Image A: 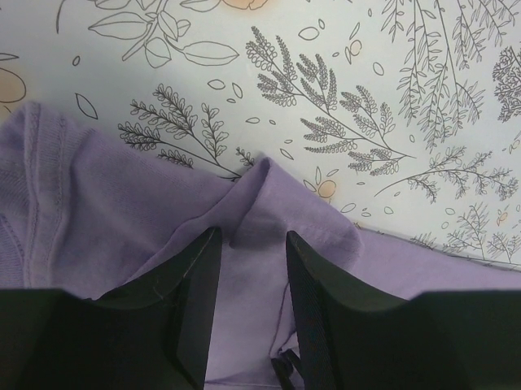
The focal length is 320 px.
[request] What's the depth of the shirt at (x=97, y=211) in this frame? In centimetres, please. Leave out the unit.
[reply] 12.0
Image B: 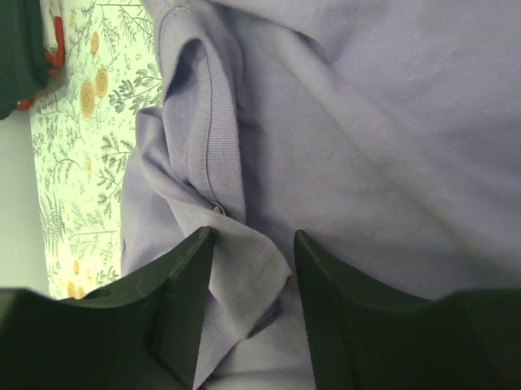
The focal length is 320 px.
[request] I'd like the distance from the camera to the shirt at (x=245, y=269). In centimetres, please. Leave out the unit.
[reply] 15.4
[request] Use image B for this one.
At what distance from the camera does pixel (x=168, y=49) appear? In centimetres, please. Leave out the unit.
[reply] 14.6
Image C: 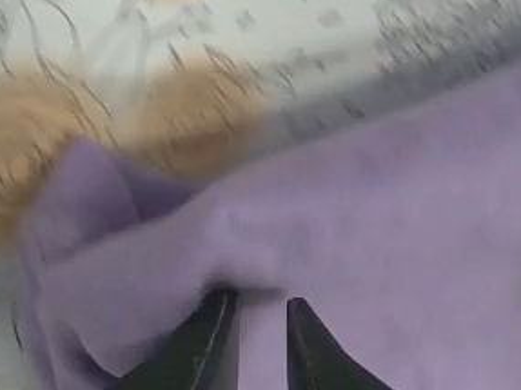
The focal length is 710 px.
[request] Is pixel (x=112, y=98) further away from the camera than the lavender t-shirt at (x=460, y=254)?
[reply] no
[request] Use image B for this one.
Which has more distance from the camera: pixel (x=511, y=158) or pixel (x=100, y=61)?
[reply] pixel (x=100, y=61)
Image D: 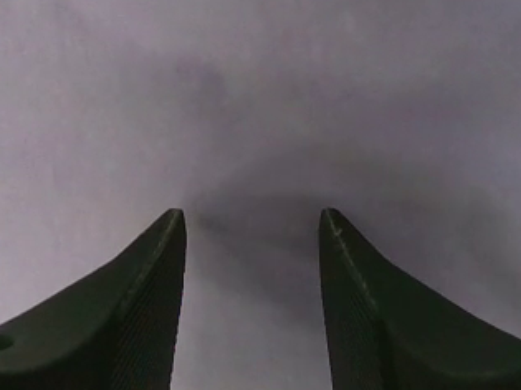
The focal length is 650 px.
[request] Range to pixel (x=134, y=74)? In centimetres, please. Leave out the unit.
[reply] 15.3
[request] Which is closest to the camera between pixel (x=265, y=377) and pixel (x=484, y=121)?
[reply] pixel (x=484, y=121)
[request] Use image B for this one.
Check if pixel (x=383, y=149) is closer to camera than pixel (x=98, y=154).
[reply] yes
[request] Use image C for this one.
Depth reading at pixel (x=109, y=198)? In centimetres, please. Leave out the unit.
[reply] 15.1
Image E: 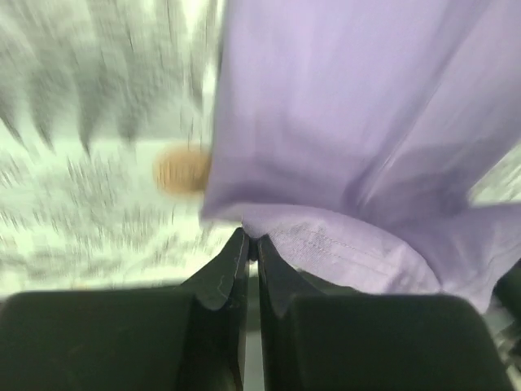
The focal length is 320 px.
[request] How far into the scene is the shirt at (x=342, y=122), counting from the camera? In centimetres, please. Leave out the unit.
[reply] 18.0
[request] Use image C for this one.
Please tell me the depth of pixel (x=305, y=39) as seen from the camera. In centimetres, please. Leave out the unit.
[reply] 17.5
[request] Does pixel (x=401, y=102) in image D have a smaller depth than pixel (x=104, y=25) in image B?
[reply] yes
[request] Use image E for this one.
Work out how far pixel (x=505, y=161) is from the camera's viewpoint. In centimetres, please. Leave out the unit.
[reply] 25.5
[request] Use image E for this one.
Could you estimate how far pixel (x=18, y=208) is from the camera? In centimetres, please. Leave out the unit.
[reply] 18.7
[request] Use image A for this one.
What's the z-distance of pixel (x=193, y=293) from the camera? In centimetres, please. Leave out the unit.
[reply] 8.7
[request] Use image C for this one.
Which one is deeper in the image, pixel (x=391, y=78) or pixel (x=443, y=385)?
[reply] pixel (x=443, y=385)
